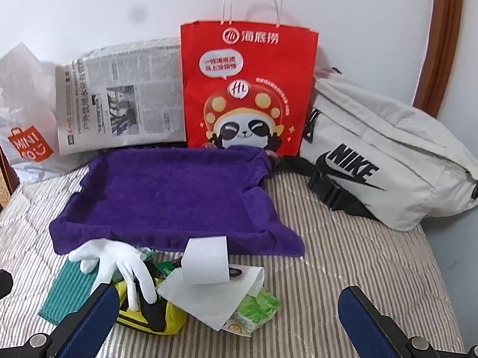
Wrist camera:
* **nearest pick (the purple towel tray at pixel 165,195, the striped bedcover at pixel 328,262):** striped bedcover
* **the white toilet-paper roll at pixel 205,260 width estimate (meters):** 0.053
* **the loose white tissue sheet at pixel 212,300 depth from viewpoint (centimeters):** 27.0
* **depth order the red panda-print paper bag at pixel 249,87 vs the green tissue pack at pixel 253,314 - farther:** red panda-print paper bag
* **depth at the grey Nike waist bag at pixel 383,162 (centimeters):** 35.8
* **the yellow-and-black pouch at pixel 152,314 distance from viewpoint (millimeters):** 273
